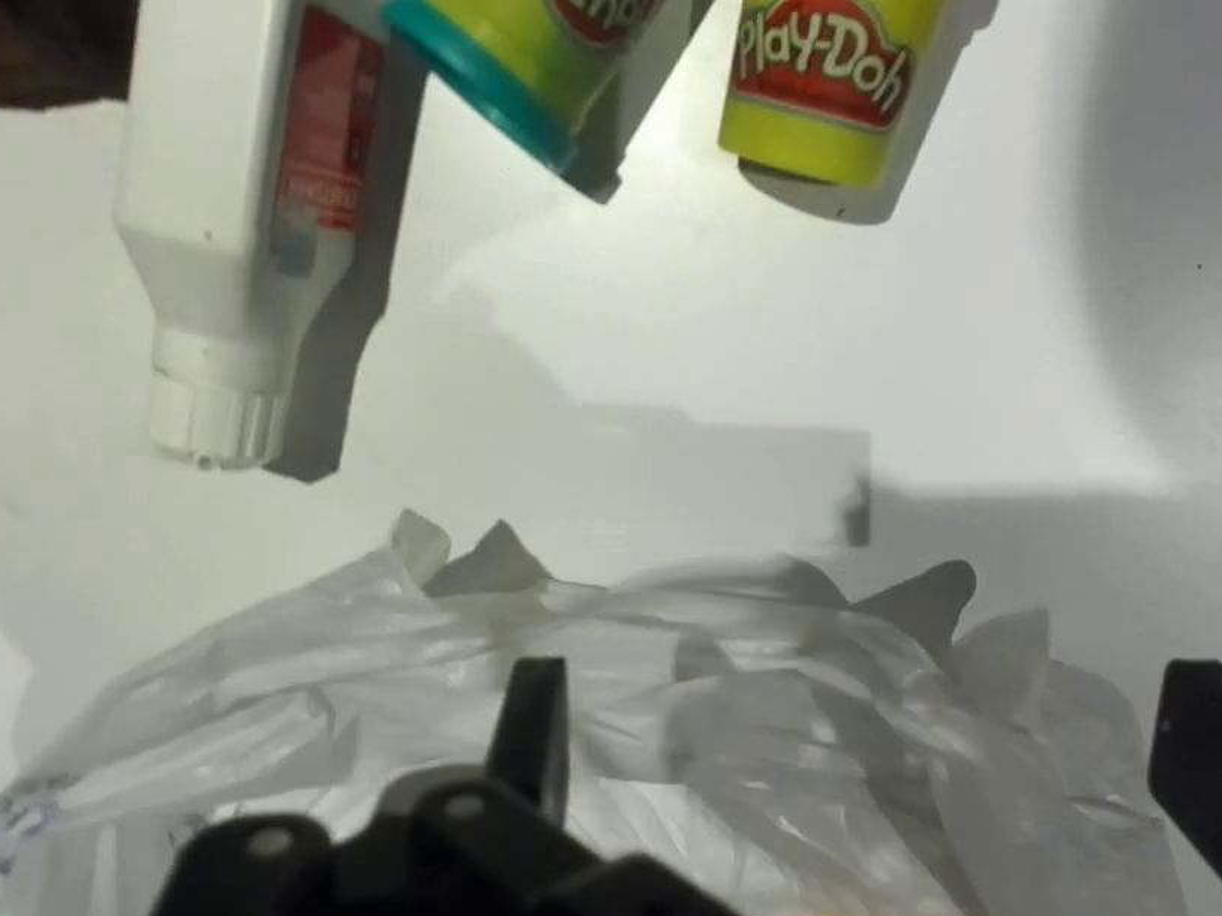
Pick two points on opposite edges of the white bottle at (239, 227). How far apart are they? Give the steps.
Actual span ≈ 5.4 cm
Edge pixels: (116, 212), (352, 241)
Span in the image = √((352 - 116)² + (241 - 212)²) = 238 px
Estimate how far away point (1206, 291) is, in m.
0.259
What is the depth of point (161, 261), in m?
0.236
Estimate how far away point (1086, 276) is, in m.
0.262
